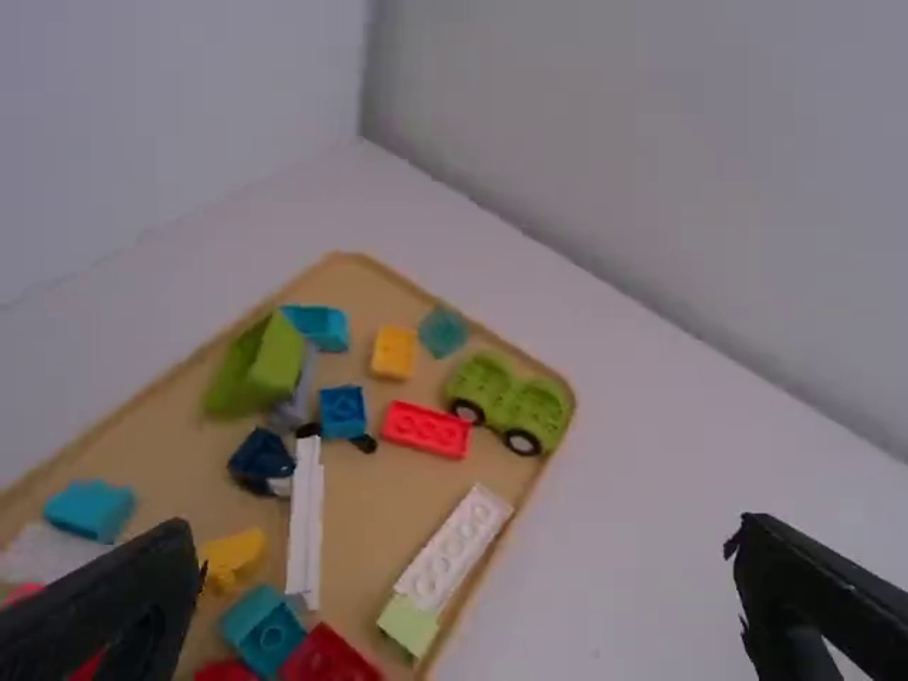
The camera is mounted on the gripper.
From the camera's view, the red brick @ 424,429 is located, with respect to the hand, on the left.
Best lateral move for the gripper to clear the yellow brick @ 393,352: right.
